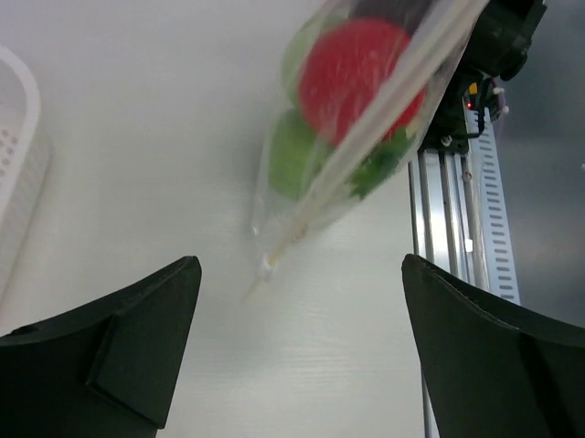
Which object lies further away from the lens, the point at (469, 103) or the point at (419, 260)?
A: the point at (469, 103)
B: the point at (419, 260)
A
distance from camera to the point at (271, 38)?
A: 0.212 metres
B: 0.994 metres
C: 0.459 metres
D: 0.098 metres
C
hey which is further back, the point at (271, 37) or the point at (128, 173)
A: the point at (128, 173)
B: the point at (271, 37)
B
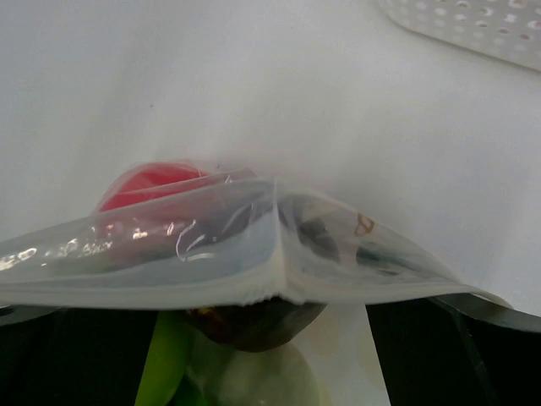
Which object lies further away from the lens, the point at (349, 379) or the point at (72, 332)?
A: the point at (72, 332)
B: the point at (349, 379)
B
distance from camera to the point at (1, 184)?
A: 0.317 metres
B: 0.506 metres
A
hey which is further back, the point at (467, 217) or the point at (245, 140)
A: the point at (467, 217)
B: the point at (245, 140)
B
